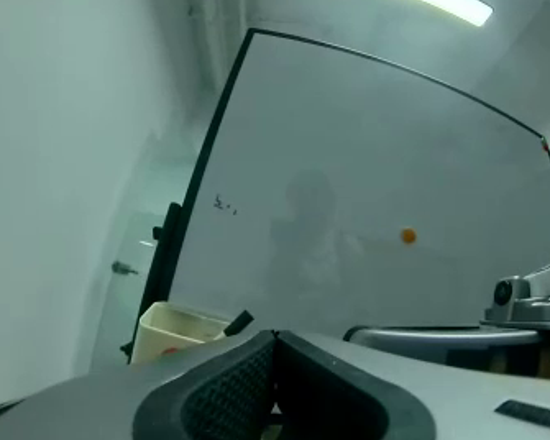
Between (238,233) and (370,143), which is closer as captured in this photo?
(238,233)

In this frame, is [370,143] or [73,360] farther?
[73,360]

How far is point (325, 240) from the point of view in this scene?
474 millimetres

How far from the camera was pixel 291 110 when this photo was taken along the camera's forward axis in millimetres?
566

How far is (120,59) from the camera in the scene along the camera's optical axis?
155.2 cm

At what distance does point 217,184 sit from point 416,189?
454 mm

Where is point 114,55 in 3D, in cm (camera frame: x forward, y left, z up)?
(146.8, 122.4, 125.0)

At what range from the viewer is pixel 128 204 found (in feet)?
6.589

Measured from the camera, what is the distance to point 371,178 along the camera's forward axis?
534mm

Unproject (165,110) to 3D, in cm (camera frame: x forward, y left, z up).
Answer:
(235.9, 116.4, 115.3)

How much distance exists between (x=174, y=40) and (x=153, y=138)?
1.151 metres

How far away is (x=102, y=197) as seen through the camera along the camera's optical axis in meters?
1.687

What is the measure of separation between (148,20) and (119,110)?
935mm

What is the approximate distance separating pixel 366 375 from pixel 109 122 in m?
2.171

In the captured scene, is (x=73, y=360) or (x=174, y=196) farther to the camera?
(x=174, y=196)

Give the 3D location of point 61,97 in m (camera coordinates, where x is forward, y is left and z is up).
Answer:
(1.134, 1.304, 0.740)

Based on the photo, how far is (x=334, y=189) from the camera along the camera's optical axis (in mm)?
511

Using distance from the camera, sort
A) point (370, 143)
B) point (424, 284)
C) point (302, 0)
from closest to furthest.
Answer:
point (424, 284) < point (370, 143) < point (302, 0)

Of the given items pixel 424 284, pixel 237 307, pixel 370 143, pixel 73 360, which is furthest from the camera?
pixel 73 360

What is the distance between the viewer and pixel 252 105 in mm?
557

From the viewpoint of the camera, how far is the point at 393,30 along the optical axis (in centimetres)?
231.3

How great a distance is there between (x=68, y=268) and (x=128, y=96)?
1439 mm

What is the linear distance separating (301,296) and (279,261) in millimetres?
73
